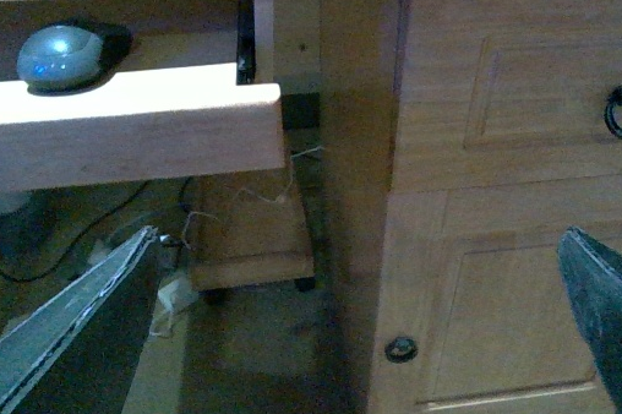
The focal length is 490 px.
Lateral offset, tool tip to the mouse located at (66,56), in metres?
The lateral offset of the mouse located at (66,56) from the gripper fingertips is 0.163 metres to the left.
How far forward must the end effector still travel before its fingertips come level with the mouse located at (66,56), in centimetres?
For the fingertips to be even with the mouse located at (66,56), the arm must advance 20.8 centimetres.
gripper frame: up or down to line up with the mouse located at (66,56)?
To aim directly at the mouse located at (66,56), the end effector must shift, in its own frame, down.
